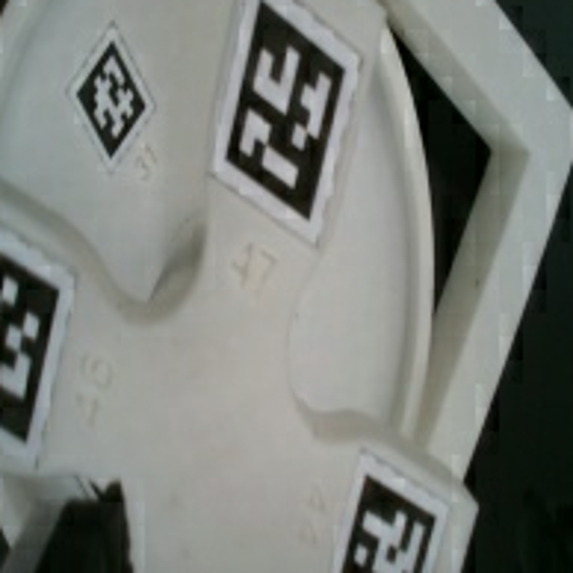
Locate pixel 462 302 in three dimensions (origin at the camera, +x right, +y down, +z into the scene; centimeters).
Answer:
(8.2, 0.4, 21.8)

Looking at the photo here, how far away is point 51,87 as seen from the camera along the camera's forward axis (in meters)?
0.194

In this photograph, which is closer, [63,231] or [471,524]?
[63,231]

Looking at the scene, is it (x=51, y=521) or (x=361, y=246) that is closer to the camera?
(x=51, y=521)

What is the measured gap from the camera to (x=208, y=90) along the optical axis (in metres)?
0.204

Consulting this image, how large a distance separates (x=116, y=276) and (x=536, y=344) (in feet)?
0.690

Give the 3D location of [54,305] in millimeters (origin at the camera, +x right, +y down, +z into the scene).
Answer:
(-46, 2, 94)

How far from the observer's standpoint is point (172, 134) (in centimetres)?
20.4

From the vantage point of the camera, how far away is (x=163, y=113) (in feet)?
0.664

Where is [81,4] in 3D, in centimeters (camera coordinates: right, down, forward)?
(-8.4, -6.5, 19.2)

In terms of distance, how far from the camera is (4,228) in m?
0.092

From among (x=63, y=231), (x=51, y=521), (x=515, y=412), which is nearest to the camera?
(x=51, y=521)

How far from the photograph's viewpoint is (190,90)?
0.667 ft

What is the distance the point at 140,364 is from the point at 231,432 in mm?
21

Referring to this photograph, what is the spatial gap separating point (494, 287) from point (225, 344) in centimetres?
15.1

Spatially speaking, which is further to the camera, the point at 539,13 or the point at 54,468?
the point at 539,13

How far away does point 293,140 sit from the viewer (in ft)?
0.323

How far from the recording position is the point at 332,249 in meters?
0.220

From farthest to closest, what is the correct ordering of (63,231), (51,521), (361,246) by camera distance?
1. (361,246)
2. (63,231)
3. (51,521)

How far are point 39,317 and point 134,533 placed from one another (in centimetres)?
3.2

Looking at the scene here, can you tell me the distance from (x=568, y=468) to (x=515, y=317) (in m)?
0.084

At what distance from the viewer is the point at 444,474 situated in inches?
4.64
